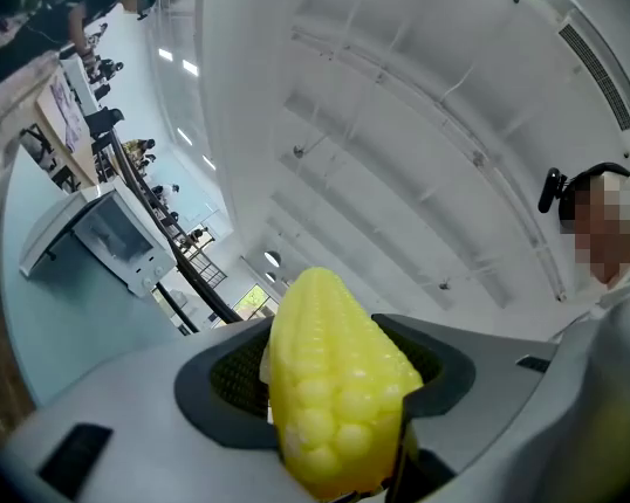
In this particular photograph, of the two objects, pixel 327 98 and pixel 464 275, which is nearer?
pixel 327 98

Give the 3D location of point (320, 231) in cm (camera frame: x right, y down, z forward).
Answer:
(14.1, -55.1, 474.1)

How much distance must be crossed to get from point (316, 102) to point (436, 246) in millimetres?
3195

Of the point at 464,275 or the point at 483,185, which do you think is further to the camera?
the point at 464,275

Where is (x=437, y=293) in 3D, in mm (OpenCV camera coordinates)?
(2803, 1024, 3567)

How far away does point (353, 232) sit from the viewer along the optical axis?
399.8 cm

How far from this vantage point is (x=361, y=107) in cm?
186.3

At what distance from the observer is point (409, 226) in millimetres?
2951

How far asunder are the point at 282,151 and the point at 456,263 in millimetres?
4161

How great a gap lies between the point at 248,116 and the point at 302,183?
1.865 metres

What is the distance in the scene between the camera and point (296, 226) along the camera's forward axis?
5181 millimetres

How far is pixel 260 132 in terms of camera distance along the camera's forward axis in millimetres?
2759

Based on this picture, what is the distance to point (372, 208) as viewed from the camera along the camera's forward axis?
128.01 inches

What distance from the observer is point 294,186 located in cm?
412.6

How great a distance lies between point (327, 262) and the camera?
566.7 cm

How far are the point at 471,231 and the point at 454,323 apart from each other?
3.161m

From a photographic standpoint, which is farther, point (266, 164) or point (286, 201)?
point (286, 201)
